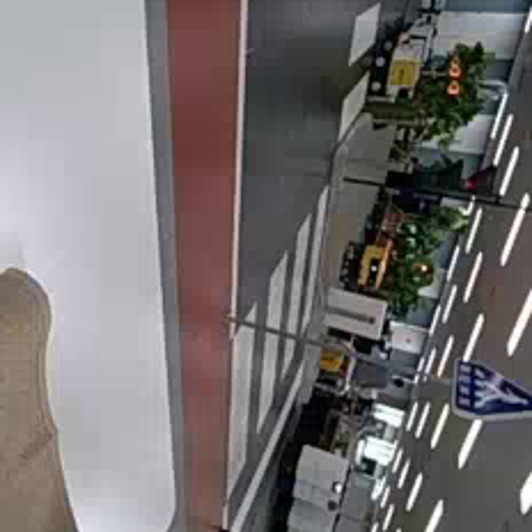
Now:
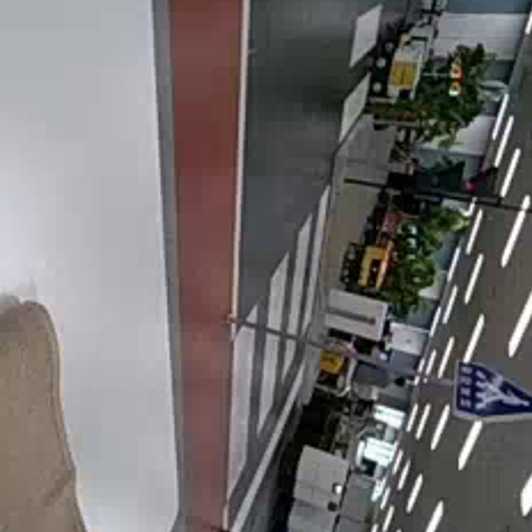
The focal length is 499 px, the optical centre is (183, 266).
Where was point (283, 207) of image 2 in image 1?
[282, 206]
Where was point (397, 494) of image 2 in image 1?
[397, 493]
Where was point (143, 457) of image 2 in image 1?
[140, 457]
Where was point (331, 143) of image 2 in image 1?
[330, 142]
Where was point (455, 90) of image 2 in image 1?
[454, 89]
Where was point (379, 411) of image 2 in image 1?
[379, 410]
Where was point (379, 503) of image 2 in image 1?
[379, 502]
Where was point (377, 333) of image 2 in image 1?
[376, 332]
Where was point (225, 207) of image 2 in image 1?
[224, 207]
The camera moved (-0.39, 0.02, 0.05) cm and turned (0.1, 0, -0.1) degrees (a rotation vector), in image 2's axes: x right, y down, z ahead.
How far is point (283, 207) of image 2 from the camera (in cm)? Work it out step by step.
Same point in image 1: (282, 206)
Lens distortion: small
Corrected for the turn = (282, 206) rotated by (-0.1, 0, 0.1) degrees = (282, 207)
Parallax in x = 282 − 283 = -1 px, too small to triangulate
Estimated depth ≈ 433.7 cm
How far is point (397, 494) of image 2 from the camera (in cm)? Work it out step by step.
Same point in image 1: (397, 493)
Lens distortion: small
Corrected for the turn = (397, 493) rotated by (-0.1, 0, 0.1) degrees = (397, 494)
Parallax in x = 397 − 397 = 0 px, too small to triangulate
Estimated depth ≈ 1007.7 cm
